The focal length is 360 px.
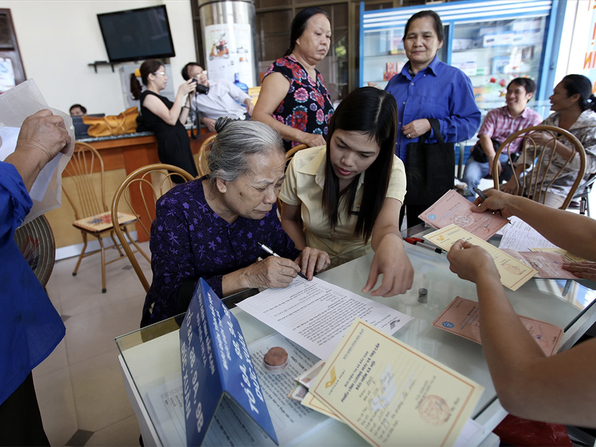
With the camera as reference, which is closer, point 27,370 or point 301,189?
point 27,370

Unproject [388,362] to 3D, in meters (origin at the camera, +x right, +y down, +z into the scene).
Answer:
(0.13, 0.21, 0.53)

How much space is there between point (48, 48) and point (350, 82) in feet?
14.9

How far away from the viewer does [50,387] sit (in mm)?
1685

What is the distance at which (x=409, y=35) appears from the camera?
1950 mm

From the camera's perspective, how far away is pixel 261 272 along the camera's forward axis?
0.95m

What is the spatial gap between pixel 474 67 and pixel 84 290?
5145 millimetres

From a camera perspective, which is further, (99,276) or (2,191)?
(99,276)

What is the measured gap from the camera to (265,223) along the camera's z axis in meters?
1.25

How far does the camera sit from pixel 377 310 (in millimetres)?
825

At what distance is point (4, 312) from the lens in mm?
794

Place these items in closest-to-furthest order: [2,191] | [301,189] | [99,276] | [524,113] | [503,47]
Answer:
[2,191], [301,189], [99,276], [524,113], [503,47]

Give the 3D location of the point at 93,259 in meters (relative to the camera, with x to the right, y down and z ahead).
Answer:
(-1.78, 0.31, 3.13)

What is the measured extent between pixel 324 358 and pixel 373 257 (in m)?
0.43

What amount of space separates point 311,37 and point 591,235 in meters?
1.50

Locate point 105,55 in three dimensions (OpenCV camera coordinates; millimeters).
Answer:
(-3066, -2683, 5734)

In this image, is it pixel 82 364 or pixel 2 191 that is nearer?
pixel 2 191

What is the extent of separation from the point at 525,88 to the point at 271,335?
3531mm

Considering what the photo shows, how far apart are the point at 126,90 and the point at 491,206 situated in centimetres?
623

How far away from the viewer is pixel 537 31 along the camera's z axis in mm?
4582

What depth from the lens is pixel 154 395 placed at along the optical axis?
61 centimetres

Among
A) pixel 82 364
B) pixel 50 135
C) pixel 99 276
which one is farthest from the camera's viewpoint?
pixel 99 276

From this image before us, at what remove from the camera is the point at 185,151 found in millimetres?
3078
